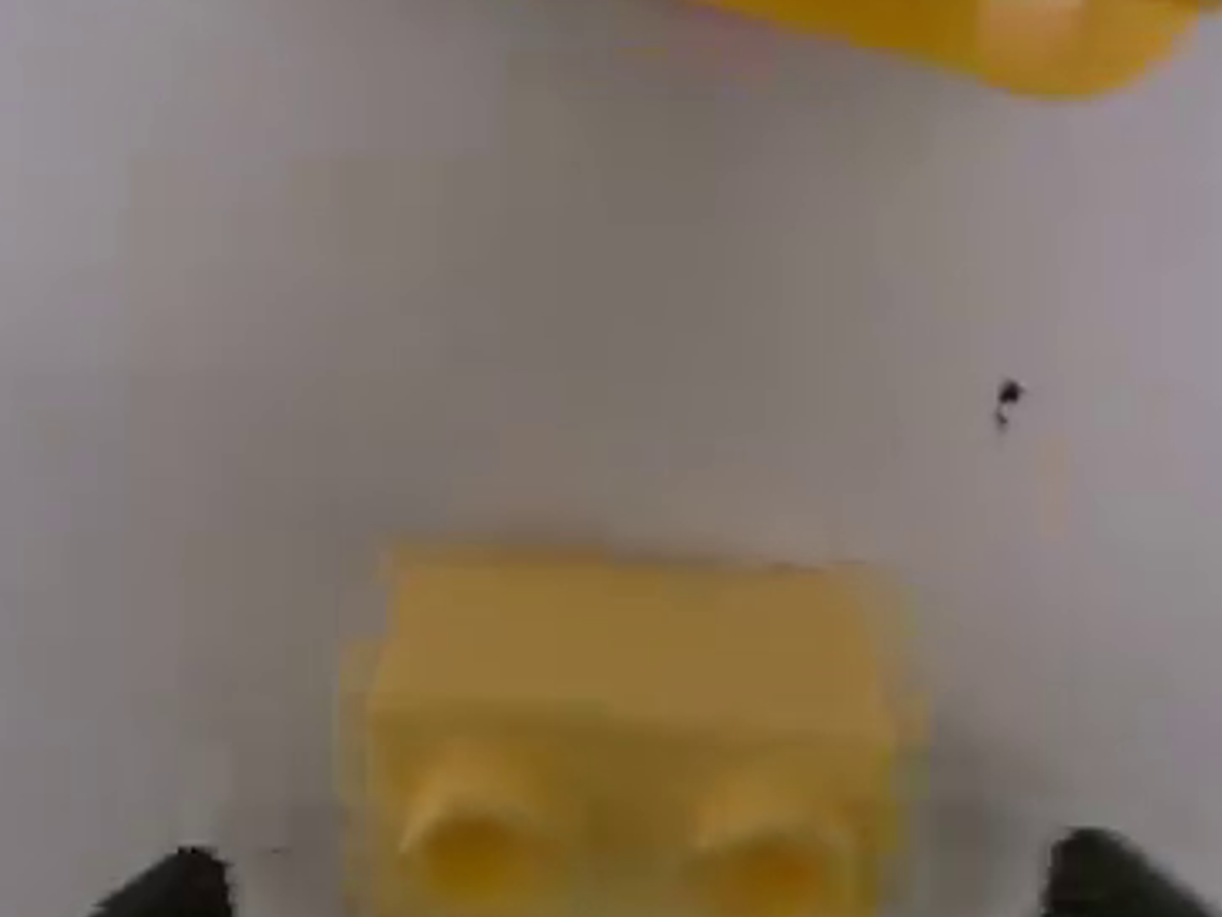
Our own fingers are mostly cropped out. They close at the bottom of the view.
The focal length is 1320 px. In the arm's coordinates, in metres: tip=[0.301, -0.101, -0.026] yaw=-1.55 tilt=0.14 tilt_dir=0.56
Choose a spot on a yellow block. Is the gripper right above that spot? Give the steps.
Yellow block: at (626, 878)
Spot straight below the gripper: (643, 912)
Gap right in the picture ≈ 0.000 m
Gap up in the picture ≈ 0.013 m
Picture right, in the arm's axes = (cos(yaw), sin(yaw)) = (cos(-1.55), sin(-1.55)) = (0.021, -1.000)
Picture up, in the arm's axes = (-sin(yaw), cos(yaw)) = (1.000, 0.021)
Move = gap right × picture right + gap up × picture up = 0.000 × (0.021, -1.000) + 0.013 × (1.000, 0.021) = (0.013, 0.000) m
Goal = tip + move = (0.301, -0.101) + (0.013, 0.000) = (0.314, -0.101) m
Length of the move = √(0.013² + 0.000²) = 0.013 m
Lined up (within 0.02 m)? 0.013 < 0.02, so yes
